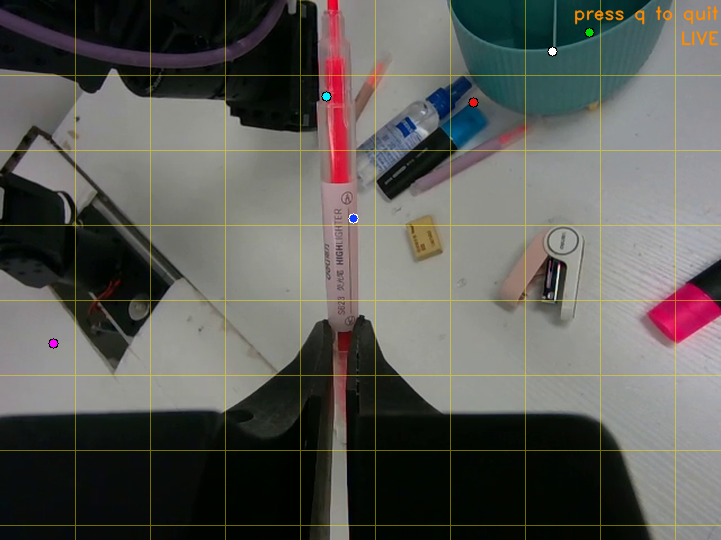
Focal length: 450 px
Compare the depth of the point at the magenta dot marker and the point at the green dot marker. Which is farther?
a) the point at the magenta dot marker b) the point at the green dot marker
a
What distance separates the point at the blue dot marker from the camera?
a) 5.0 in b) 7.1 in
a
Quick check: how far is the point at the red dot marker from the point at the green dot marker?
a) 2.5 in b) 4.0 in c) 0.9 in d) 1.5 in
b
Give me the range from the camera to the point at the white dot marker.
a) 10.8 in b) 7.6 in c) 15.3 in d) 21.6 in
a
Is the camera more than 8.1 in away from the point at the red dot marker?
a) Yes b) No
a
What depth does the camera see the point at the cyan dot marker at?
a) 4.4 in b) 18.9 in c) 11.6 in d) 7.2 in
a
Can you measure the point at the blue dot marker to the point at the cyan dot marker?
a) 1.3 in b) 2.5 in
a
